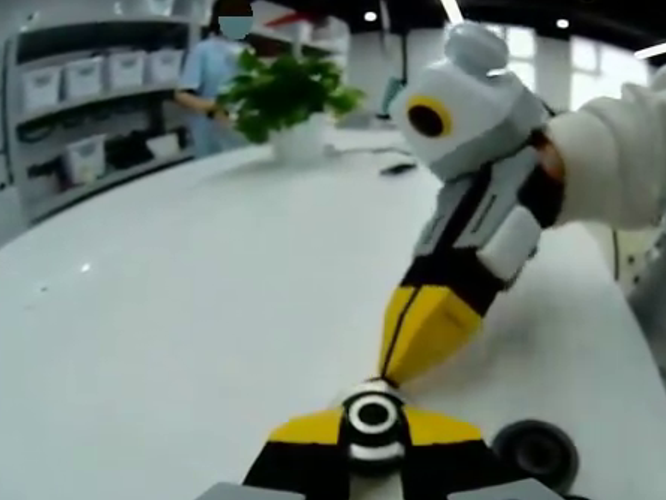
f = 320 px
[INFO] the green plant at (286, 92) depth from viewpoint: 65.9 cm.
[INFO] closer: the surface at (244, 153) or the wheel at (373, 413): The wheel at (373, 413).
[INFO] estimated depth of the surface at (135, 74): 157.3 cm.
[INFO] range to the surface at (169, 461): 11.3 cm.
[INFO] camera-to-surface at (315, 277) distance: 26.4 cm.
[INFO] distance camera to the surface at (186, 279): 27.8 cm.
